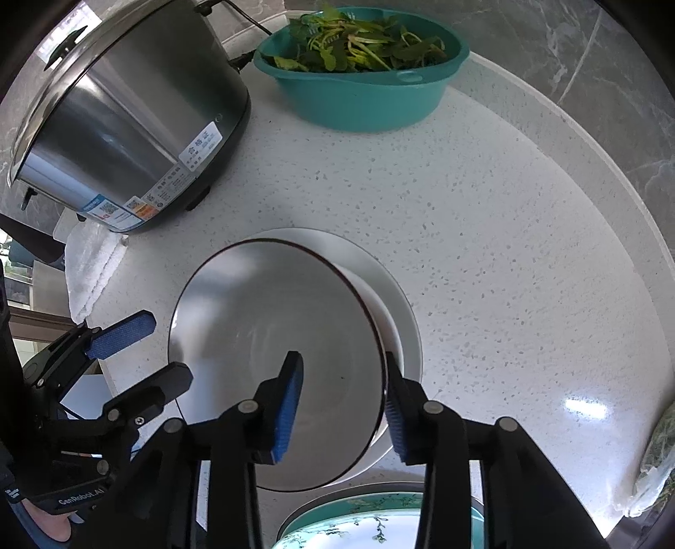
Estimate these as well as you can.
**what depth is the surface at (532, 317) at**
17.8 cm from the camera.

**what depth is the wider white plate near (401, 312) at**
13.3 cm from the camera.

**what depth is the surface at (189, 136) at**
16.9 cm from the camera.

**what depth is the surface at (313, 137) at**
23.6 cm from the camera.

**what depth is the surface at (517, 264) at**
18.7 cm from the camera.

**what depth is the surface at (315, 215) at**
21.9 cm from the camera.

